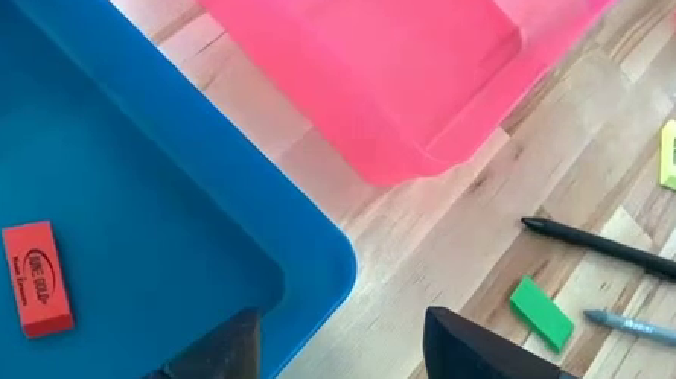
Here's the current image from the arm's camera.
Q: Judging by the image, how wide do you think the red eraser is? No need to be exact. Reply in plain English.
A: A grasp on the red eraser requires a jaw opening of about 21 mm.
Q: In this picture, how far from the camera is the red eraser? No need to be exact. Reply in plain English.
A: Relative to the camera, the red eraser sits at a depth of 219 mm.
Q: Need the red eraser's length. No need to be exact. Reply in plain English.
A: The maximum extent of the red eraser is roughly 51 mm.
